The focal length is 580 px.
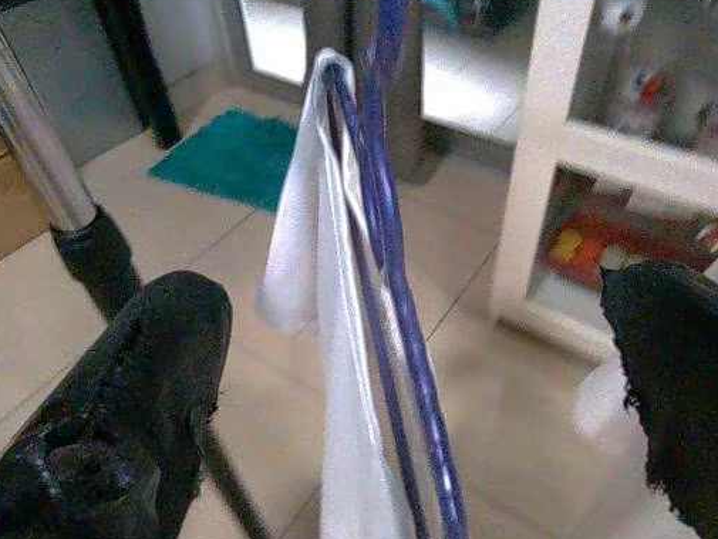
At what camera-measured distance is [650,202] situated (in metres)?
0.793

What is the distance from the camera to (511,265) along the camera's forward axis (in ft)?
3.036

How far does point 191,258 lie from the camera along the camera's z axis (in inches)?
47.22

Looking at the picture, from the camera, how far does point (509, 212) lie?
0.854 metres

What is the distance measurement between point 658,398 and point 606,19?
689 millimetres

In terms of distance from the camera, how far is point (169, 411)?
72 millimetres

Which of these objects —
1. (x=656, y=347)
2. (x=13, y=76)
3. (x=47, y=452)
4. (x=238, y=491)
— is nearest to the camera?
(x=47, y=452)

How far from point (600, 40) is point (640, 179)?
0.605ft

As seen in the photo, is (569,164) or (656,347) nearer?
(656,347)

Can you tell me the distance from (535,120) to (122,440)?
0.748 meters

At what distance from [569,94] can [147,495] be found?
0.725 metres

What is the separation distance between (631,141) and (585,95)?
8.3 cm

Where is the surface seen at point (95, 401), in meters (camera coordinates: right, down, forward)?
(-0.030, 0.015, 0.066)

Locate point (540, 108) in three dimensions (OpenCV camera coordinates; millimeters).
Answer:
(236, -209, 718)

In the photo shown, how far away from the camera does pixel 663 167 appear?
69.1 cm

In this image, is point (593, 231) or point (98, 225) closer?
point (98, 225)

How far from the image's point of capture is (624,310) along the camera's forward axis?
0.313ft

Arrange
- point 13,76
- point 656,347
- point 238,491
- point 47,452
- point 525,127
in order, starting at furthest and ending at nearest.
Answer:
point 525,127 → point 238,491 → point 13,76 → point 656,347 → point 47,452

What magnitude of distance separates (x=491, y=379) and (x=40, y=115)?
2.938 ft

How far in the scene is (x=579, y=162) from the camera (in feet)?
2.446

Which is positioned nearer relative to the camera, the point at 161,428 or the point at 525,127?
the point at 161,428

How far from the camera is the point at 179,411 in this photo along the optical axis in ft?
0.243

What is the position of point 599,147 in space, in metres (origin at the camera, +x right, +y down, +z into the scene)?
(0.311, -0.159, 0.715)
